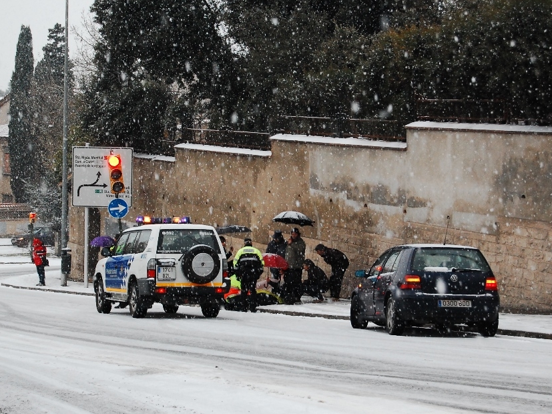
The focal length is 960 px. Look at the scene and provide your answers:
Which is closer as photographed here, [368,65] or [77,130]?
[368,65]

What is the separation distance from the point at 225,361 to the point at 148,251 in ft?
26.0

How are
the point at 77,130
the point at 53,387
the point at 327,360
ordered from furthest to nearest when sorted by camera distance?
the point at 77,130 > the point at 327,360 > the point at 53,387

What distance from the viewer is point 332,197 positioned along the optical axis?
27425 millimetres

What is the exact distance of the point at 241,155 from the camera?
107ft

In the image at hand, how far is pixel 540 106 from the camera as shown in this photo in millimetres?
21775

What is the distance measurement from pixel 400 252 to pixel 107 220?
32220 mm

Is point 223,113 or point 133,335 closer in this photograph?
point 133,335

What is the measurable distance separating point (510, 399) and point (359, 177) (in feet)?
57.6

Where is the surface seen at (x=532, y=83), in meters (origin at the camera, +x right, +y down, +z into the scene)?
(5.81, -2.81, 21.68)

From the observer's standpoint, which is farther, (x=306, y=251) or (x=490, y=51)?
(x=306, y=251)

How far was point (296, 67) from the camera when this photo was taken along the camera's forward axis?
117 feet

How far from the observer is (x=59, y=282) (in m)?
46.2

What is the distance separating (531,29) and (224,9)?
2162 centimetres

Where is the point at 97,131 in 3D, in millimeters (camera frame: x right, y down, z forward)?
(-8036, -3374, 43417)

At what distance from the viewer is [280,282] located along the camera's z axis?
24.6 meters

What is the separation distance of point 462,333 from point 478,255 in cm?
150

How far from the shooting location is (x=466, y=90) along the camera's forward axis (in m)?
24.7

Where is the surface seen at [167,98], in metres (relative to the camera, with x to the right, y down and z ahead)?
(-4.61, -4.62, 41.12)

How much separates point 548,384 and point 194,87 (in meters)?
33.5

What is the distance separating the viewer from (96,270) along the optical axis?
22.6 metres

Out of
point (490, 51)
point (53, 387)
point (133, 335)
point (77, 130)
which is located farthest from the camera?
point (77, 130)

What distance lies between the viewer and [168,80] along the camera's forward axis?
4115 cm
